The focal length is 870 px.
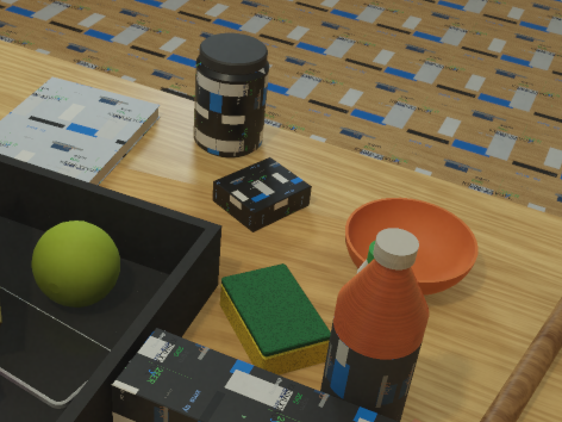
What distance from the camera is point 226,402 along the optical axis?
2.111 ft

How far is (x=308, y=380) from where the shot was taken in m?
0.768

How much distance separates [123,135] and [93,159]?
5.9 cm

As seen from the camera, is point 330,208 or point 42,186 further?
point 330,208

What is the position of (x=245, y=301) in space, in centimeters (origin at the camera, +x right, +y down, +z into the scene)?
(-3.2, 8.2, 79.0)

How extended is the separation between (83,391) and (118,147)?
1.364ft

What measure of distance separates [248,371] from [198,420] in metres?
0.061

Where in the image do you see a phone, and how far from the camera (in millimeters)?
(41, 352), 750 millimeters

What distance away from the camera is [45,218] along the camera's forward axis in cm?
88.0

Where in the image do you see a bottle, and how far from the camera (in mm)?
[378,329], 617 mm

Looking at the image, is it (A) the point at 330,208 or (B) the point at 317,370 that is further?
(A) the point at 330,208

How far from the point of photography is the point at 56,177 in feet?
2.778

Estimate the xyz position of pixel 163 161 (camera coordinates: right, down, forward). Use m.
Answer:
(-0.137, -0.058, 1.019)

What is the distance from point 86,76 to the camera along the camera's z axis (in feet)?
3.798

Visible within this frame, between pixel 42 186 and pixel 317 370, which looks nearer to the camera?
pixel 317 370

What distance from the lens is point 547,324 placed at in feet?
2.702

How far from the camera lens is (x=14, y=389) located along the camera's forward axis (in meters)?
0.726

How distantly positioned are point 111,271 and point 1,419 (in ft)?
0.519

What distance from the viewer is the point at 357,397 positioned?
0.658m
